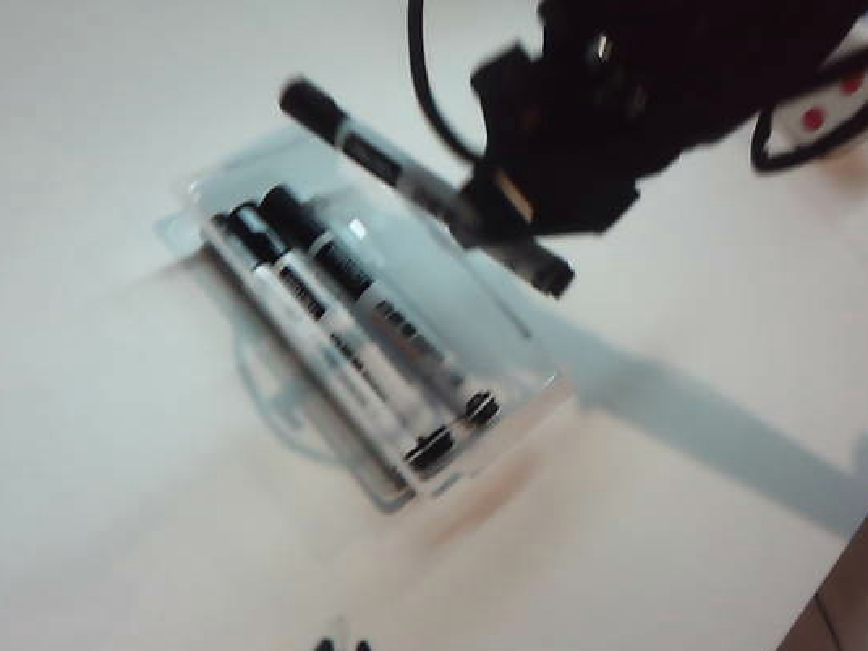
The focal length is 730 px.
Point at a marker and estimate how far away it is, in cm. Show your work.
Position in the image: (292, 221)
Edge pixels: (267, 194), (487, 420)
Size in pixels = sqrt((487 - 267)**2 + (420 - 194)**2) = 315 px
Actual size ~ 14.4 cm
Depth = focal length * actual size / size in pixels = 730 * 14.4 / 315 = 33.4 cm
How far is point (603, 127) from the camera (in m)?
0.204
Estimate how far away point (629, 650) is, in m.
0.313
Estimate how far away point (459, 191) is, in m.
0.283
